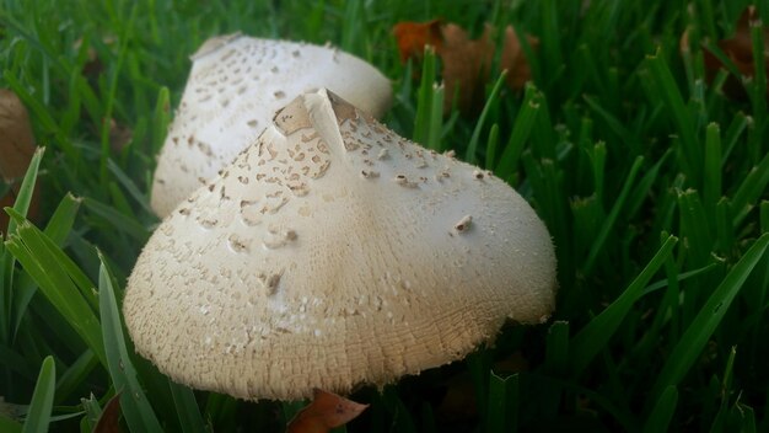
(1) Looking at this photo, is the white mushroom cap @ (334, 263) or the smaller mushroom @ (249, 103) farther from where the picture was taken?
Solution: The smaller mushroom, I'd say.
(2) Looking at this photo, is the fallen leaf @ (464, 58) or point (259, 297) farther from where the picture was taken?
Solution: The fallen leaf @ (464, 58), I'd say.
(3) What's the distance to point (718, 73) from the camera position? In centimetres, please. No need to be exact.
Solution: I'd estimate 51 centimetres.
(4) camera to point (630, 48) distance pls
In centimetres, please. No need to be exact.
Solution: 58 centimetres, roughly.
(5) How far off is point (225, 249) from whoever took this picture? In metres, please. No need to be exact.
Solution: Its depth is about 0.34 metres.
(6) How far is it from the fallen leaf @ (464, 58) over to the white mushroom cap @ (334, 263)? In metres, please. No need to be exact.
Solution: Around 0.24 metres, point to point.
